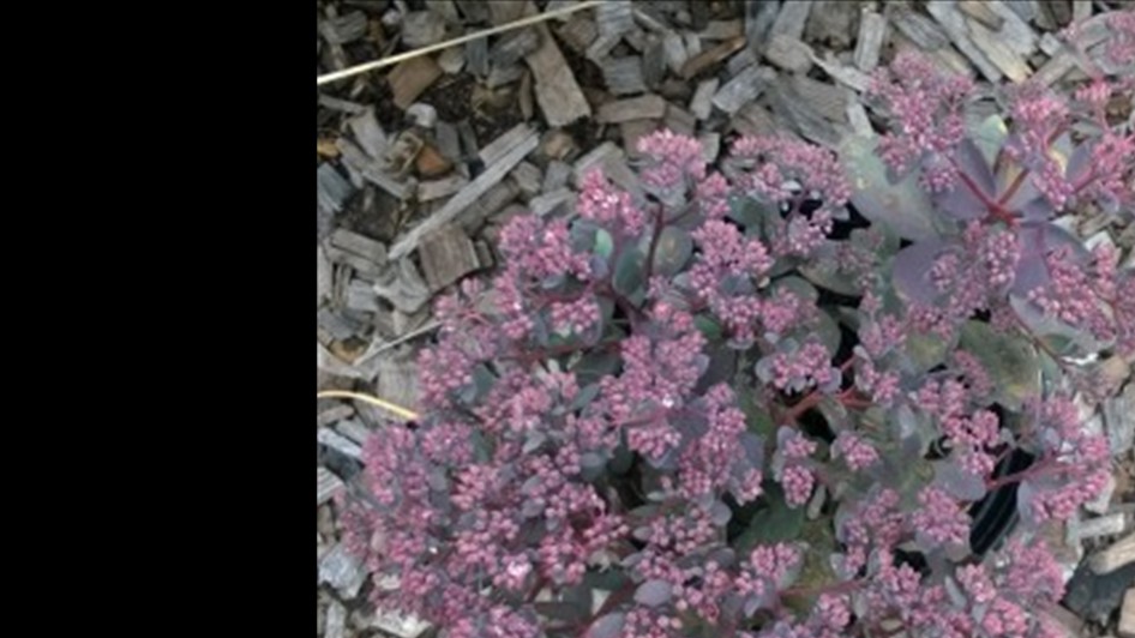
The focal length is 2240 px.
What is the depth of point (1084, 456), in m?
0.79
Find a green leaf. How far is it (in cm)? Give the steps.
Position in the image: (884, 191)
Endpoints: (841, 144), (926, 235)
Span in pixels = √((926 - 841)² + (235 - 144)²) = 125 px
Real span ≈ 4.5 cm
Distance = focal length · real span / span in pixels = 2240 · 4.5 / 125 = 80.6 cm
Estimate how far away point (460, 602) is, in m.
0.77
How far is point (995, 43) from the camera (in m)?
0.94
